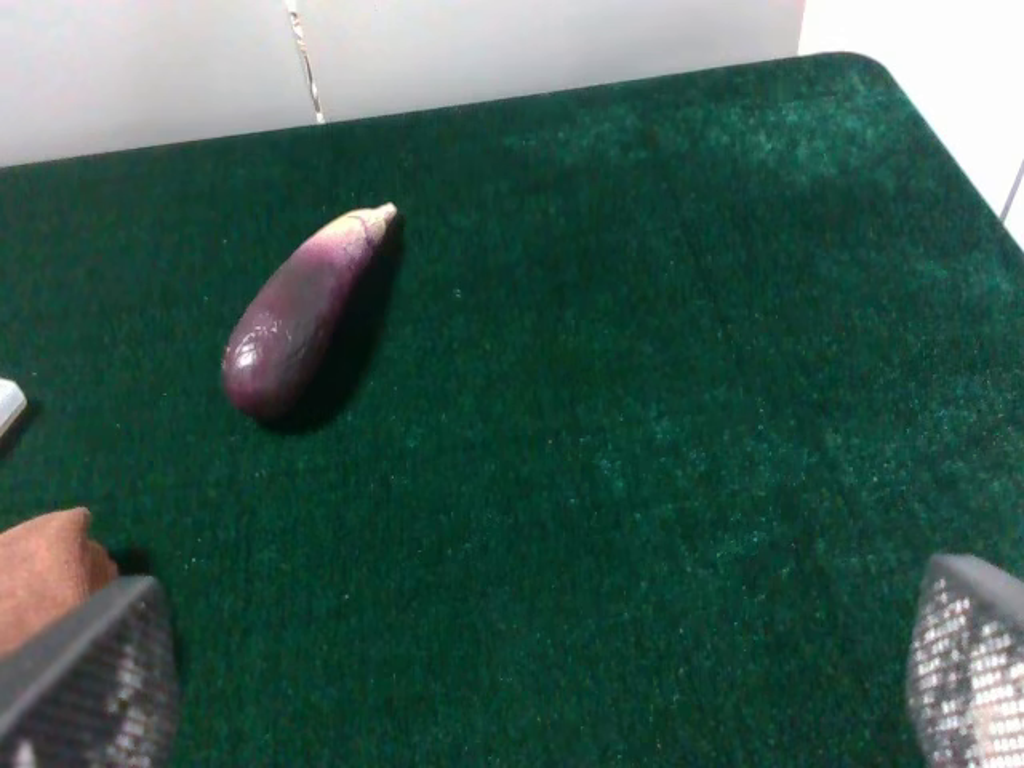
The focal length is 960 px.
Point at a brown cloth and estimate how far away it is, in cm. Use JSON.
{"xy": [55, 567], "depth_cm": 39.6}
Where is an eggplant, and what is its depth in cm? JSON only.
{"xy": [279, 343], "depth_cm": 47.4}
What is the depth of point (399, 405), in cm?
49.3
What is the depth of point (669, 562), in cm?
42.2
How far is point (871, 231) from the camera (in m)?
0.55
